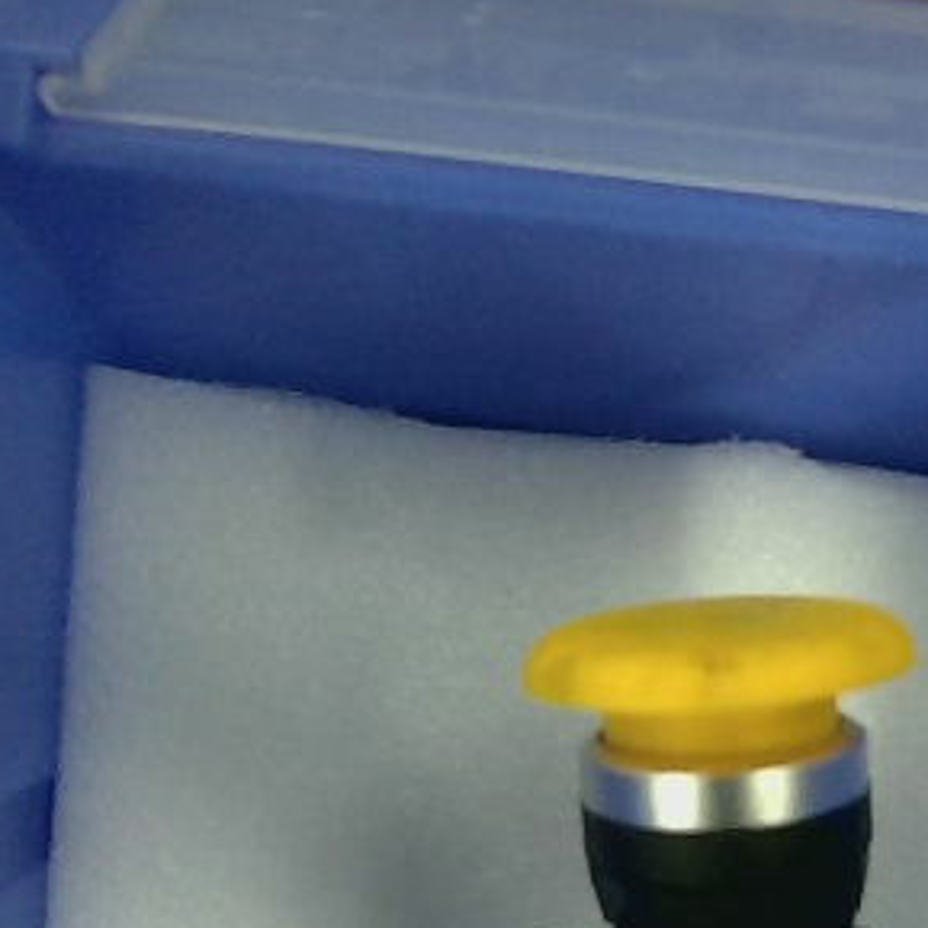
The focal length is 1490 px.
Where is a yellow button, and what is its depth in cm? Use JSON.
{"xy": [695, 682], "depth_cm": 13.8}
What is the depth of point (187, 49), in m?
0.152
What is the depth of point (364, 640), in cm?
19.0
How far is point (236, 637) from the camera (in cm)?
19.0
